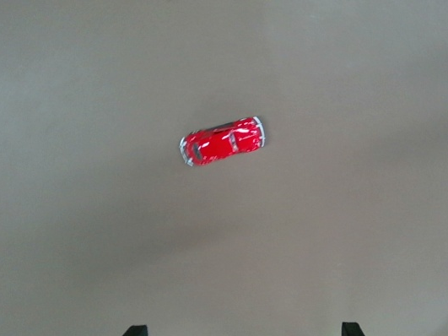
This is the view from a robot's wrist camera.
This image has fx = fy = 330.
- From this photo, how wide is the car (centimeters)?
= 4.4
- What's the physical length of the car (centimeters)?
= 12.0
